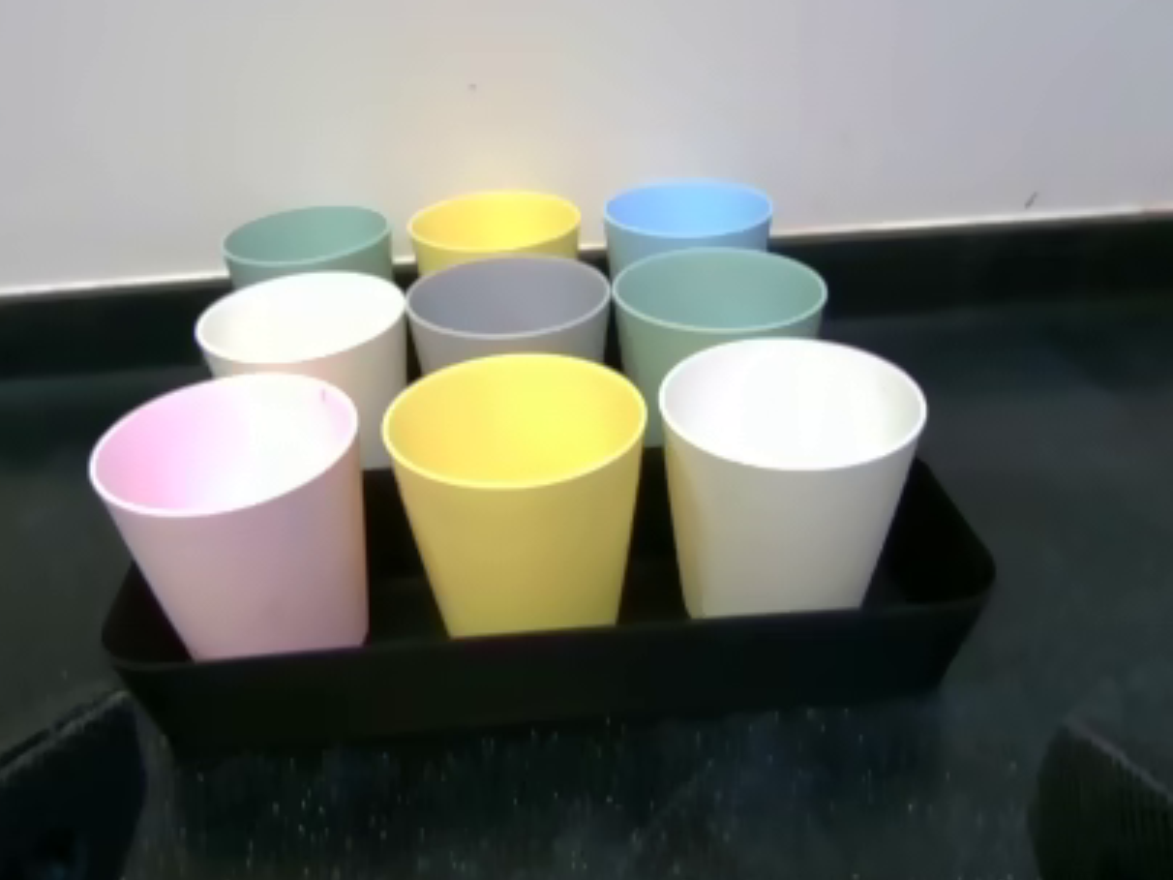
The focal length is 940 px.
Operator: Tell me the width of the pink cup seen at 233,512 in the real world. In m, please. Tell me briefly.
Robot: The pink cup seen at 233,512: about 0.065 m.
